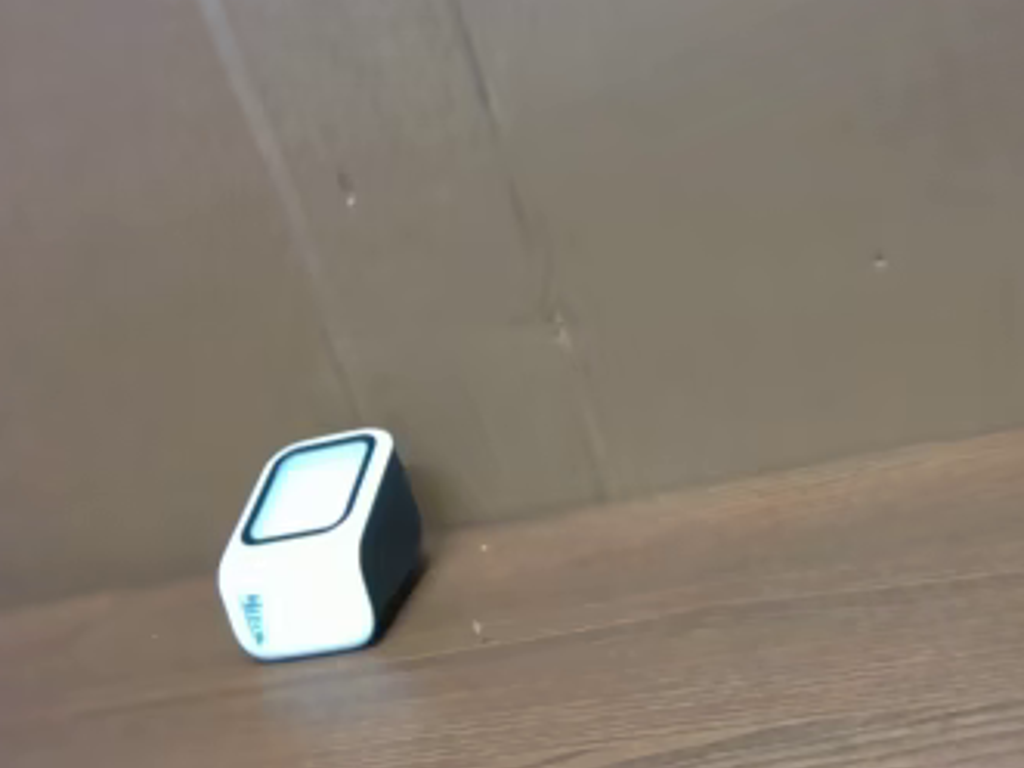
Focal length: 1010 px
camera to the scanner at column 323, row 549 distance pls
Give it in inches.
~21.7 in

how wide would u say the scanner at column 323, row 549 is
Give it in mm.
~118 mm

